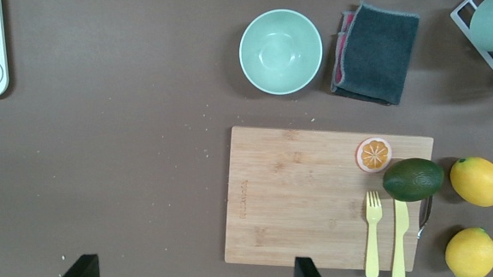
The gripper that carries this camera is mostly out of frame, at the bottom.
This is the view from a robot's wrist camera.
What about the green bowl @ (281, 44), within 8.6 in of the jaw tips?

No.

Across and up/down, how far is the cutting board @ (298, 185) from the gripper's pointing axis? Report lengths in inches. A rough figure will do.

6 right; 2 down

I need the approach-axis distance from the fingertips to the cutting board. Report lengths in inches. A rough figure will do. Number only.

15

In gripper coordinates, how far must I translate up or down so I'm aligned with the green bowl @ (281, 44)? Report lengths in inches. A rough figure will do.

7 up

